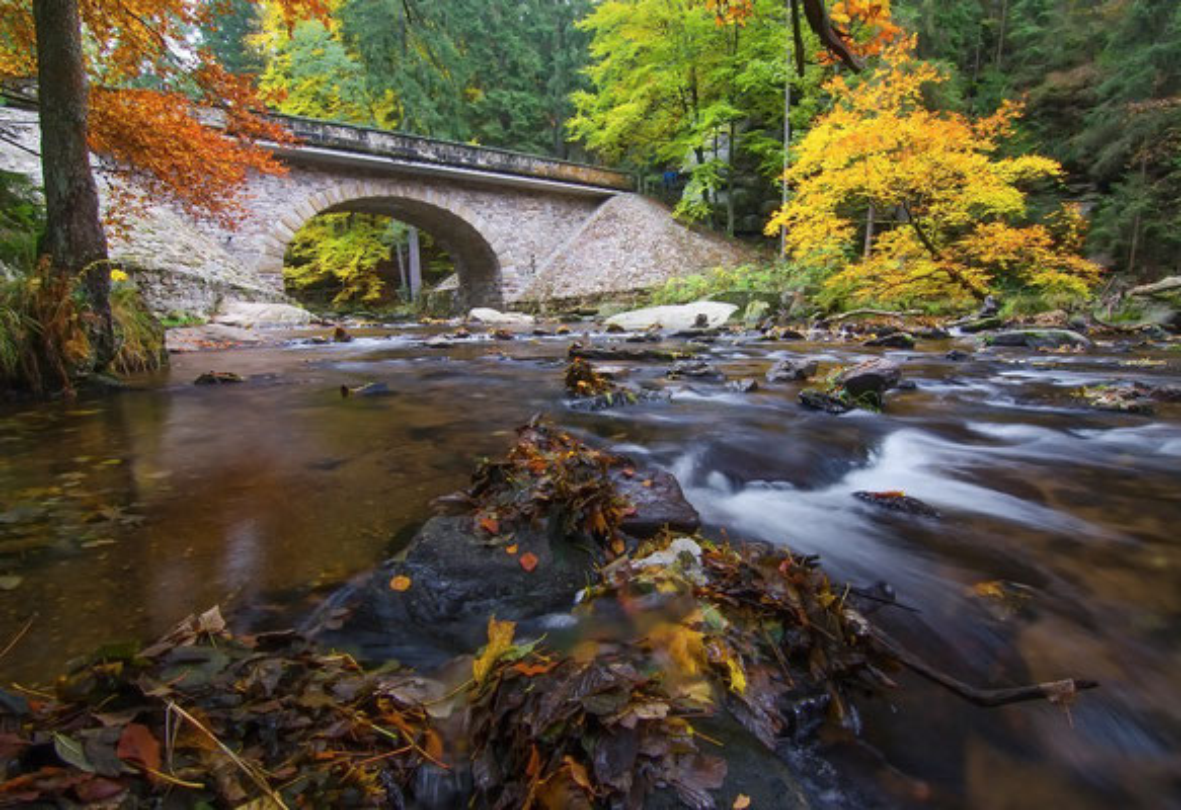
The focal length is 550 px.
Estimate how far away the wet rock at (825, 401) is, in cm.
392.8
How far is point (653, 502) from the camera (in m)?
1.944
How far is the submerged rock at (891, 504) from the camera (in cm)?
227.6
